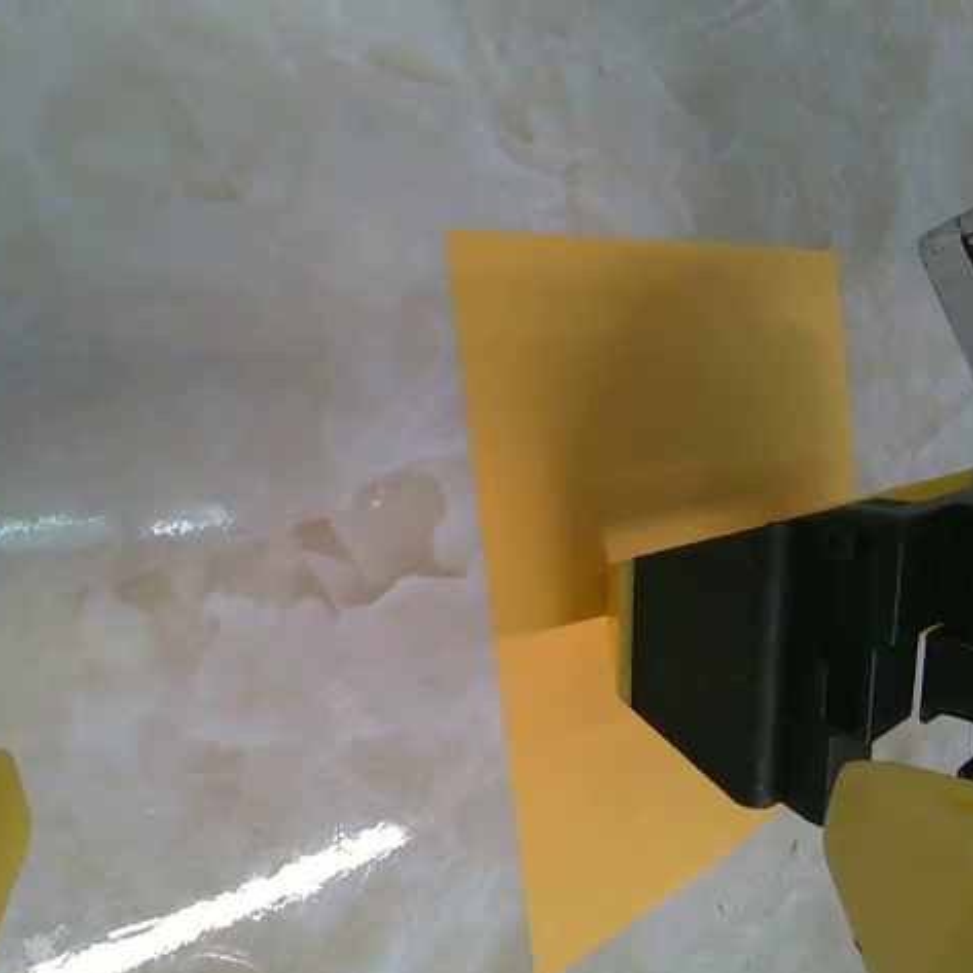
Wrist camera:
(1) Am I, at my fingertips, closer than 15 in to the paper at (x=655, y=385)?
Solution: yes
